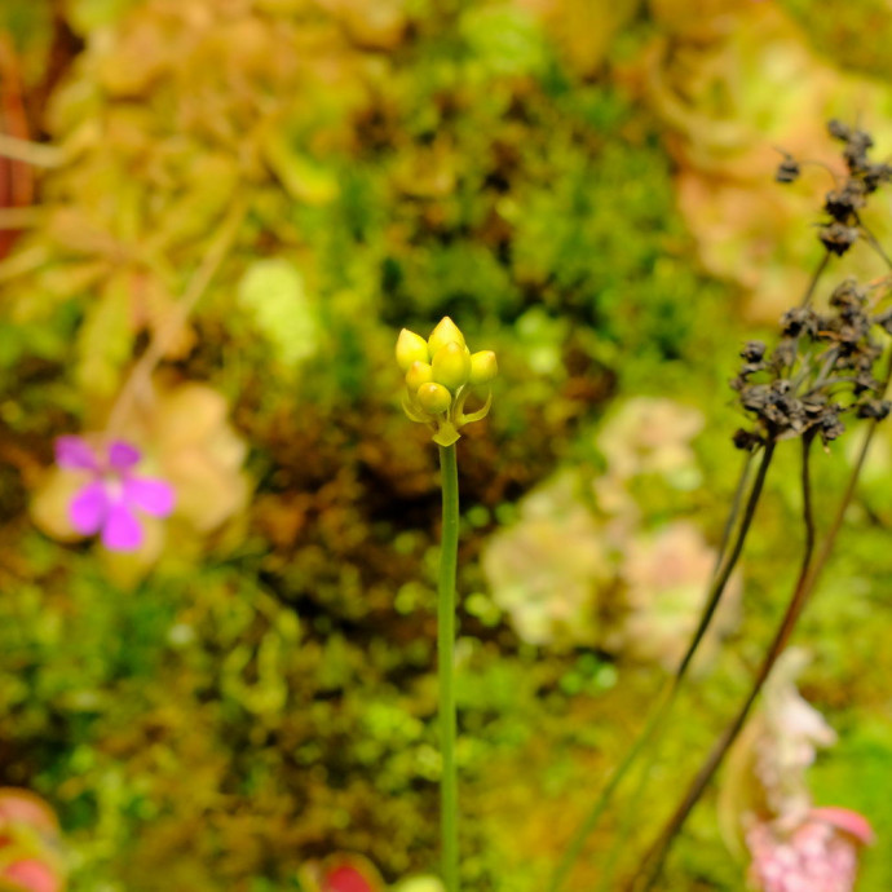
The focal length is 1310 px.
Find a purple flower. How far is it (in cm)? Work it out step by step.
Location: (111, 491)
Edges: (69, 437), (141, 543)
Apparent size = √((141 - 69)² + (543 - 437)²) = 128 px
True size ≈ 2.5 cm
Depth = focal length · true size / apparent size = 1310 · 2.5 / 128 = 25.6 cm
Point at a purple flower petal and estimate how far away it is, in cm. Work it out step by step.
Location: (89, 508)
Edges: (82, 534), (98, 481)
Apparent size = √((98 - 82)² + (534 - 481)²) = 55 px
True size ≈ 1.1 cm
Depth = focal length · true size / apparent size = 1310 · 1.1 / 55 = 26.2 cm
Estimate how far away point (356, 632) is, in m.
0.26
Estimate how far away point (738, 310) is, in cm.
27.4
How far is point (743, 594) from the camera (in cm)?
25.2
